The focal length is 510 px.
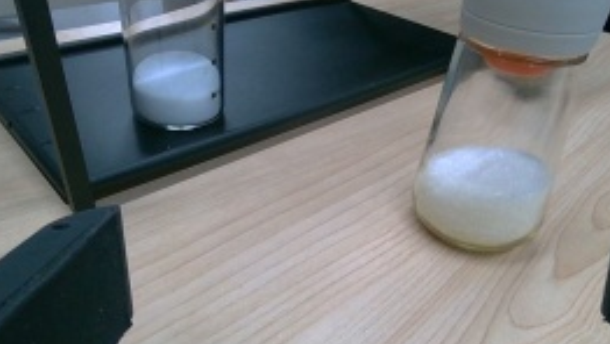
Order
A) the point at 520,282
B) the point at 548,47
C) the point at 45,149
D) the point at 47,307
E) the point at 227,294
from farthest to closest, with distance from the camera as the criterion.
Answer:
the point at 45,149 → the point at 520,282 → the point at 227,294 → the point at 548,47 → the point at 47,307

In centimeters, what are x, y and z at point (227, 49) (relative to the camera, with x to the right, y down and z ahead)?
(-6.7, -10.5, 44.0)

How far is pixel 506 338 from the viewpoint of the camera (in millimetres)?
206

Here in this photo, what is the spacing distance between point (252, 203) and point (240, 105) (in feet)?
0.334

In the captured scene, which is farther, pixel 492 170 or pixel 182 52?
pixel 182 52

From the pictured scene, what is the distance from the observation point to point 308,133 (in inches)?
13.74

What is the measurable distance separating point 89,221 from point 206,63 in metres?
0.240

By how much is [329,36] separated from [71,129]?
30.3 centimetres

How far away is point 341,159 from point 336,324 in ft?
0.450

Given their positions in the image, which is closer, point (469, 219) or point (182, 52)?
point (469, 219)

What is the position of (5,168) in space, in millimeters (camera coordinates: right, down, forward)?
(-170, -2, 287)

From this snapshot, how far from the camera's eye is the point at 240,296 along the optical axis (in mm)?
214

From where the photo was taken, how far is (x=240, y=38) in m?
0.463

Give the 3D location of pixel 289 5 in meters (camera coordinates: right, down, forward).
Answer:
(-0.016, -0.175, 0.539)

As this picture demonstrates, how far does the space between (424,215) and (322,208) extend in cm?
5.5

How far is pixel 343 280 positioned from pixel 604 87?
0.363 m

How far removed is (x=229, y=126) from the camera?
12.97 inches

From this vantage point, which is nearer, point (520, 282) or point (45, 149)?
point (520, 282)

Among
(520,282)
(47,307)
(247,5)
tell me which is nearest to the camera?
(47,307)

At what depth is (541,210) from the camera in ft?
0.805

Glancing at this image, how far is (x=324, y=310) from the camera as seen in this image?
21.1cm

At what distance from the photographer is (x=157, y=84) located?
1.009ft

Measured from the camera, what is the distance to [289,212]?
0.270m
